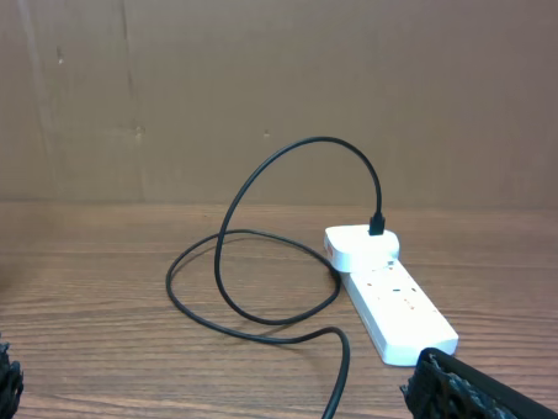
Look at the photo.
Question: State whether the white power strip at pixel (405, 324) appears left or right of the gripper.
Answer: My answer: right.

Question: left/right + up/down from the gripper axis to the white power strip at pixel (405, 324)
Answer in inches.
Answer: Move the gripper 6.2 inches to the right and 6.0 inches down.

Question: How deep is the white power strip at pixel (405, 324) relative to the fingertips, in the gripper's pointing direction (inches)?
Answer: 8.0 inches ahead.

